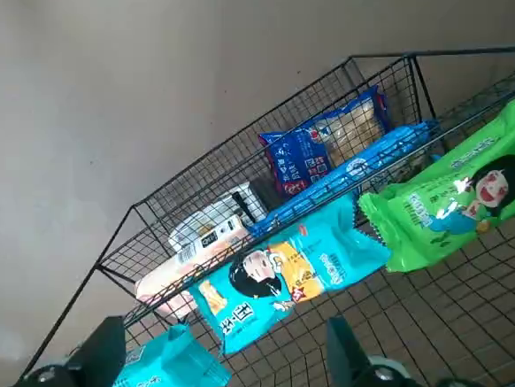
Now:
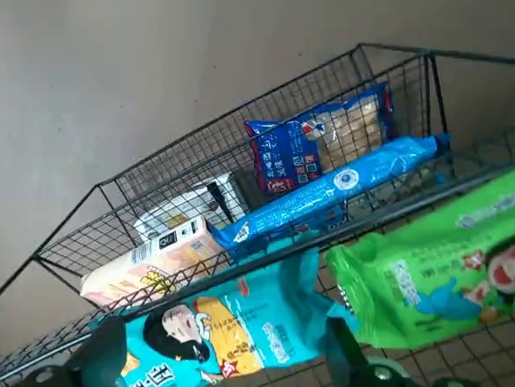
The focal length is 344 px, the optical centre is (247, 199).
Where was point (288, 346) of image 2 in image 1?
[340, 269]
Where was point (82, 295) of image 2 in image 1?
[138, 297]
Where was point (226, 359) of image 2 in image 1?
[295, 287]
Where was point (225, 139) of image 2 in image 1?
[241, 153]
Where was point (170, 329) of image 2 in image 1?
[249, 271]
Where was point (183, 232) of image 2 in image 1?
[222, 230]
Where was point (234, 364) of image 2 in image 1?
[302, 289]
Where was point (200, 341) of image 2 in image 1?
[273, 276]
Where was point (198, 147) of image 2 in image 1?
[218, 163]
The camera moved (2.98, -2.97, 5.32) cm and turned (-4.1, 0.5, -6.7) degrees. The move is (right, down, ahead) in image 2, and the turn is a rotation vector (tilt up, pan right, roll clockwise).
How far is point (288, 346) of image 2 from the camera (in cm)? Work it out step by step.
In image 1: (340, 269)
Lens distortion: small
Corrected for the turn = (340, 269) rotated by (4.1, -0.5, 6.7) degrees = (328, 254)
Shift in y = 254 − 346 = -92 px
Pixels from centre = 254 − 199 = 55 px
Depth = (focal length × move down − pixels from centre × move ahead) ÷ shift = (344 × (-2.97) − 55 × 5.32) ÷ (-92) = (-1021.68 − 292.6) ÷ (-92) = -1314.28 ÷ (-92) = 14.3 cm
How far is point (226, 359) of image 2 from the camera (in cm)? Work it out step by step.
In image 1: (295, 287)
Lens distortion: small
Corrected for the turn = (295, 287) rotated by (4.1, -0.5, 6.7) degrees = (282, 266)
Shift in y = 266 − 359 = -93 px
Pixels from centre = 266 − 199 = 67 px
Depth = (focal length × move down − pixels from centre × move ahead) ÷ shift = (344 × (-2.97) − 67 × 5.32) ÷ (-93) = (-1021.68 − 356.44) ÷ (-93) = -1378.12 ÷ (-93) = 14.8 cm
